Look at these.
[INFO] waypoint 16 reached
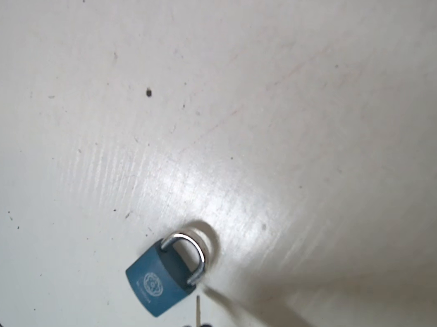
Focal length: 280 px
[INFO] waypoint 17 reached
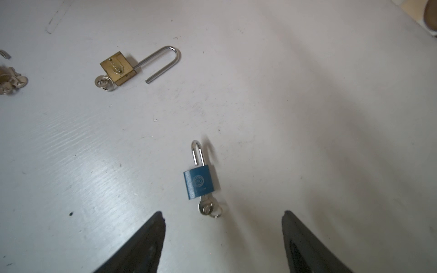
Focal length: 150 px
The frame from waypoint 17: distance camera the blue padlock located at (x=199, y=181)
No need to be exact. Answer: 14cm
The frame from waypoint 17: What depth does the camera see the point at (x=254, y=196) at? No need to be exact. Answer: 15cm
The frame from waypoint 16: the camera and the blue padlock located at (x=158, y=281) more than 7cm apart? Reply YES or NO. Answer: YES
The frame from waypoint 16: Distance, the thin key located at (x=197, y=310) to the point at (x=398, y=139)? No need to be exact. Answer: 9cm
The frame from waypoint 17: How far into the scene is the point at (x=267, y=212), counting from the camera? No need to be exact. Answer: 15cm
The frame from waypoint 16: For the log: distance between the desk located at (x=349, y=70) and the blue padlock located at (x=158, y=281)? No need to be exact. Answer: 10cm
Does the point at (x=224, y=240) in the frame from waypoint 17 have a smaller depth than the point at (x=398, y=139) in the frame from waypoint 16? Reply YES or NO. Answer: NO
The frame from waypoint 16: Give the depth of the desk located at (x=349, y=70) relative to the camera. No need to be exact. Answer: 8cm
